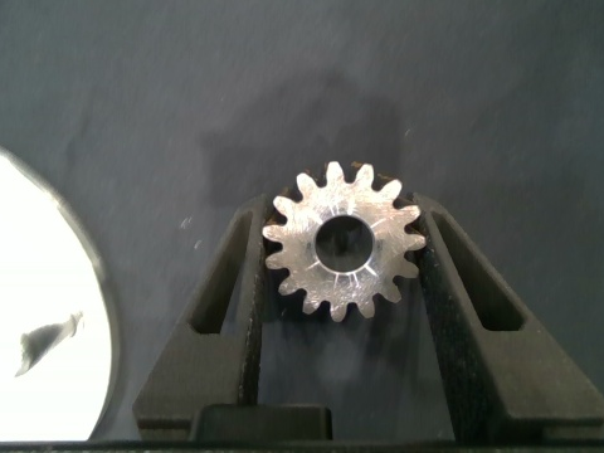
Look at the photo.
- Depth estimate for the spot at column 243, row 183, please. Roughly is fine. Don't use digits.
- Five inches
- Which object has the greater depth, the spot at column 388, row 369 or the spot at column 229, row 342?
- The spot at column 388, row 369
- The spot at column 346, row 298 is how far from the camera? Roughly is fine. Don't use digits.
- Four inches
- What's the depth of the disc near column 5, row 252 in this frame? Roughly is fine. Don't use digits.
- Five inches
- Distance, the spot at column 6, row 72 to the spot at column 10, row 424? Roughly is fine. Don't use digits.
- Five inches
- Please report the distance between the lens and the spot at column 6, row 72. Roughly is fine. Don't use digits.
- Five inches
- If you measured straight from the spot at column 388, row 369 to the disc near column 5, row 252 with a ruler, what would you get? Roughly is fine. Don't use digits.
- Five inches
